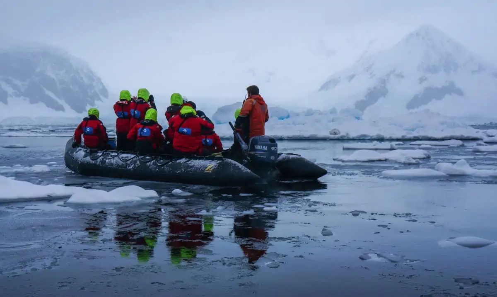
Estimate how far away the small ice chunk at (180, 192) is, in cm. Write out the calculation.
Opposite edges: (171, 192), (192, 194)
Physical size ~ 28.8 cm
Apparent size = sqrt((192 - 171)**2 + (194 - 192)**2) = 21 px
Focal length ~ 580 px
Distance from the camera = focal length * physical size / apparent size = 580 * 28.8 / 21 = 795.4 cm
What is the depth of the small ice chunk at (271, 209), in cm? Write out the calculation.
Opposite edges: (262, 209), (277, 208)
Physical size ~ 16.9 cm
Apparent size = sqrt((277 - 262)**2 + (209 - 208)**2) = 15 px
Distance from the camera = focal length * physical size / apparent size = 580 * 16.9 / 15 = 653.5 cm
